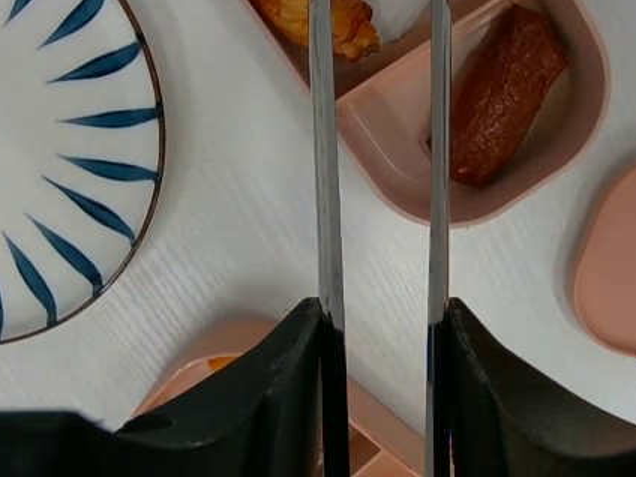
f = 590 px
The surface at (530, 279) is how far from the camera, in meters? It's 0.276 m away.
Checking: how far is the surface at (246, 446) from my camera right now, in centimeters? It's about 6.8 cm away.
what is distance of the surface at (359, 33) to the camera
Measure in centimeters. Around 22.6 cm.
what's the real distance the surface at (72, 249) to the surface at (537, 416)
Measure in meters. I'd say 0.245 m.
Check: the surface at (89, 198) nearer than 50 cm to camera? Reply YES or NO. YES.
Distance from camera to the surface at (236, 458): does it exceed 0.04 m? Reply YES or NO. YES.
